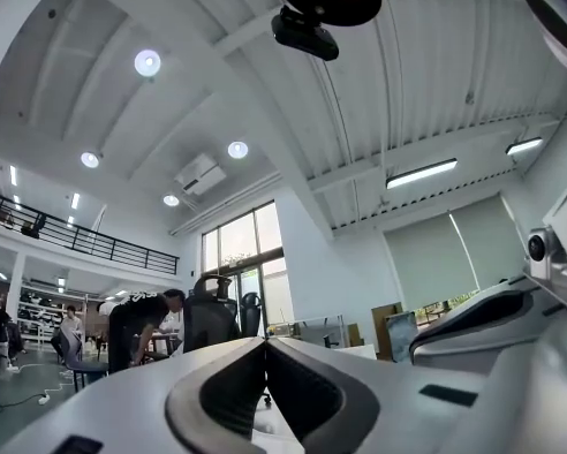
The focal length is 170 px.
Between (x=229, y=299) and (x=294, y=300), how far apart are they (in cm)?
302.3

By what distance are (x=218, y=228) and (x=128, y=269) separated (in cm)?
347.3

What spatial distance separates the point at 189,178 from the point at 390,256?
5.854 metres

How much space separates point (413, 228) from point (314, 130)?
10.827ft

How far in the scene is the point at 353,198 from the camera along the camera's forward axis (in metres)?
3.129

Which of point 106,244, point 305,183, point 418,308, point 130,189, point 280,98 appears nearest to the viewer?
point 280,98

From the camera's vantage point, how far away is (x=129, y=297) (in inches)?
43.73

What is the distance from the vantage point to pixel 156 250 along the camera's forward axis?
218.94 inches

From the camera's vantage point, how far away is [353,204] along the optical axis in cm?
330.0

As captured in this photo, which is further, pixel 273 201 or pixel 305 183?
pixel 273 201

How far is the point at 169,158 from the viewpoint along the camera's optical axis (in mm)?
4923

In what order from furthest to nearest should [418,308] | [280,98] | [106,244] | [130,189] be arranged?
[130,189] → [106,244] → [418,308] → [280,98]

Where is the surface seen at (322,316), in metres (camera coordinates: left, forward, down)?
(-0.886, 3.498, 1.937)

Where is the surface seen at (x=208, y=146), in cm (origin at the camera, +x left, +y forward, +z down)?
(226.4, 497.7, -254.6)

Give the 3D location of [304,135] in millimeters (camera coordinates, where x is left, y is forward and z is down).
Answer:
(-248, 1897, -1030)

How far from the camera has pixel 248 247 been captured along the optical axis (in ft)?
17.808

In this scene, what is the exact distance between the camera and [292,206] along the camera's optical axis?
16.450 feet

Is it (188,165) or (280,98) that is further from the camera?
(188,165)

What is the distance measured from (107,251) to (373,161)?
712.3 centimetres

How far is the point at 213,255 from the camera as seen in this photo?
5.930 m

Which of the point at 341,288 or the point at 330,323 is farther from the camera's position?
the point at 341,288

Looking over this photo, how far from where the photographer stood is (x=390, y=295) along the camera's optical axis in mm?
3165

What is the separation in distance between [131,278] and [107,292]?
7.897 ft
